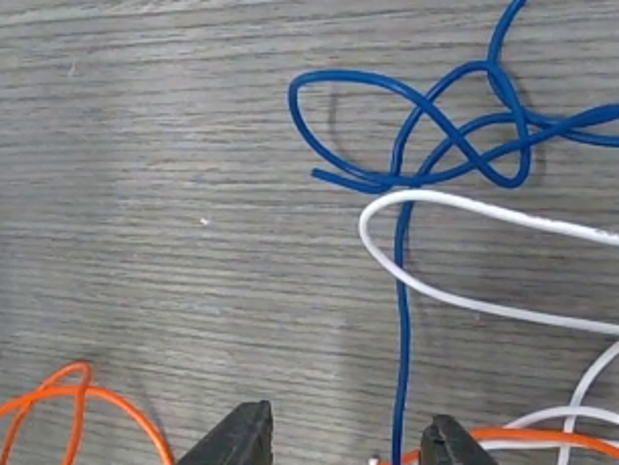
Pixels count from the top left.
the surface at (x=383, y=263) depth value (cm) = 17
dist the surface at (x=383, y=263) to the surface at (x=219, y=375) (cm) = 5
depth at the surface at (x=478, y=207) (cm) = 16
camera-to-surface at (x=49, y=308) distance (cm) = 22
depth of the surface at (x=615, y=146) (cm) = 15
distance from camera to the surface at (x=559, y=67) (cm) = 16
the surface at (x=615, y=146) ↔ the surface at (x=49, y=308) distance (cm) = 15
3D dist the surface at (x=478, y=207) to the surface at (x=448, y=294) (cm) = 2
